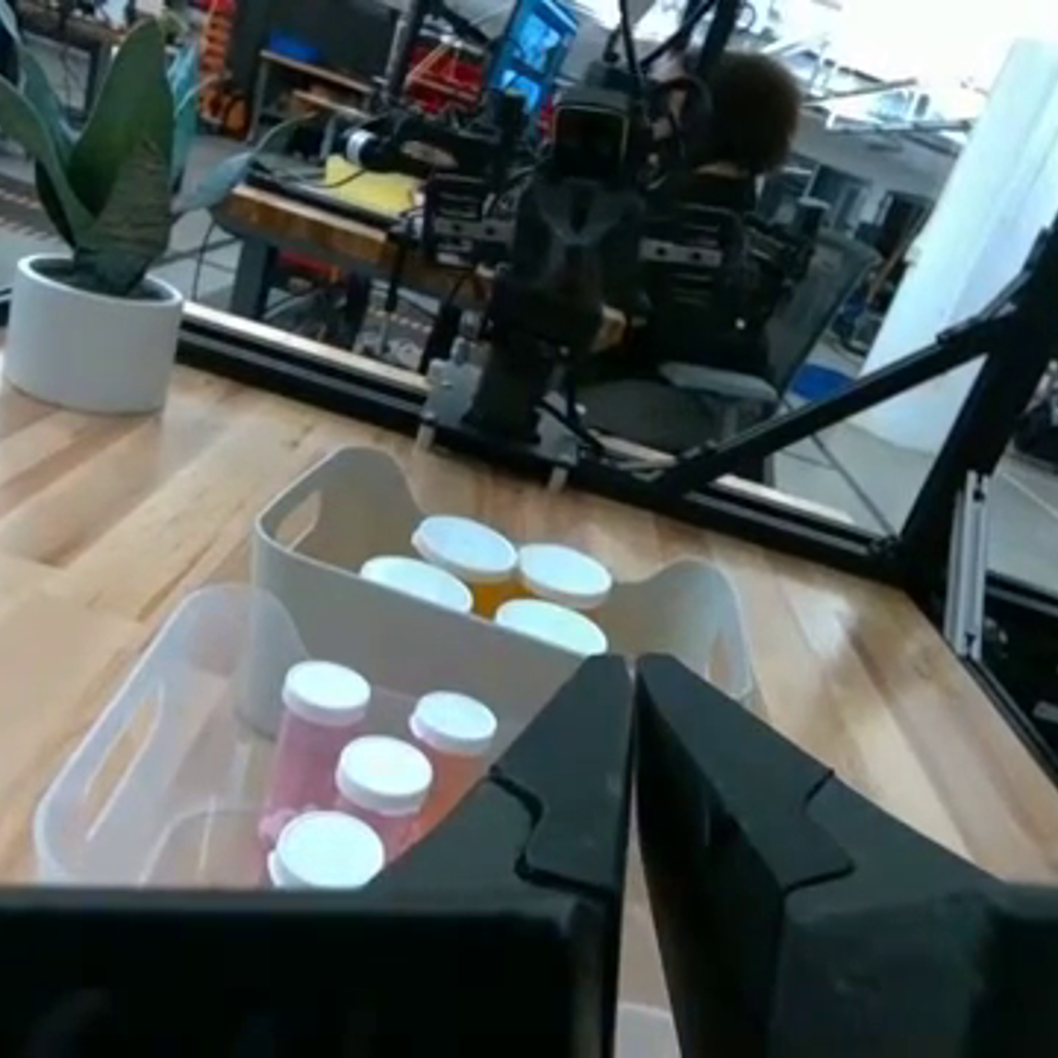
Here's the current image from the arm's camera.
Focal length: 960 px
Query: Suppose the lens faces north horizontally: is the larger white cap @ (327, 856) more to the west or east of the image centre?
Result: West.
Query: If the left half of the photo were blacked out, could you still see the bottle @ (327, 692)?
Result: No.
